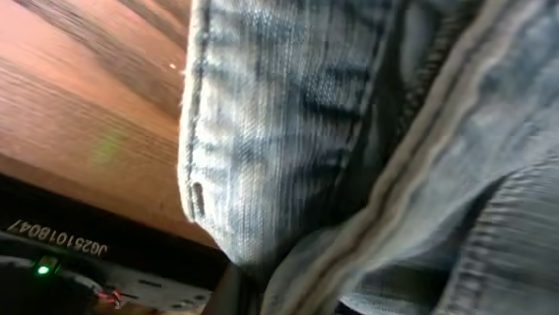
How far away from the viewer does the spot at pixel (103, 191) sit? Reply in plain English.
The spot at pixel (103, 191) is at a depth of 6.4in.

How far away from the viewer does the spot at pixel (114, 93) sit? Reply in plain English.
The spot at pixel (114, 93) is at a depth of 4.4in.

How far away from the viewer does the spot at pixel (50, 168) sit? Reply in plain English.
The spot at pixel (50, 168) is at a depth of 5.9in.

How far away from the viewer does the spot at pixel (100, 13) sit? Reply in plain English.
The spot at pixel (100, 13) is at a depth of 3.5in.

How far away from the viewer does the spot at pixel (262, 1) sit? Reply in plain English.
The spot at pixel (262, 1) is at a depth of 2.9in.

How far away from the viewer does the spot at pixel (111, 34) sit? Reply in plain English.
The spot at pixel (111, 34) is at a depth of 3.7in.

